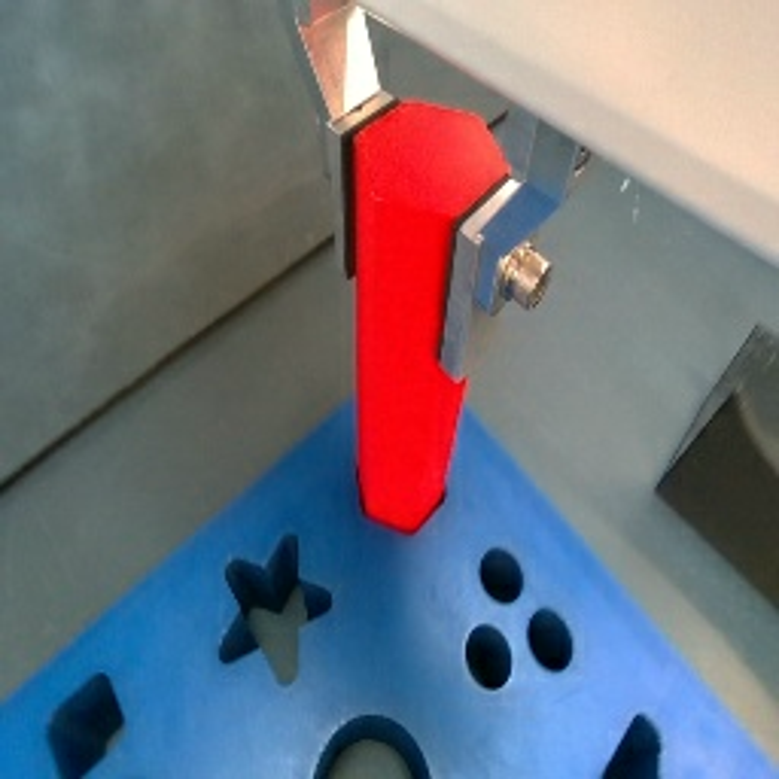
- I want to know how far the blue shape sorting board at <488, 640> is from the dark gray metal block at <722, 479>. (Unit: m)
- approximately 0.147 m
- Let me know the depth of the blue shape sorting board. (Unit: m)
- approximately 0.199 m
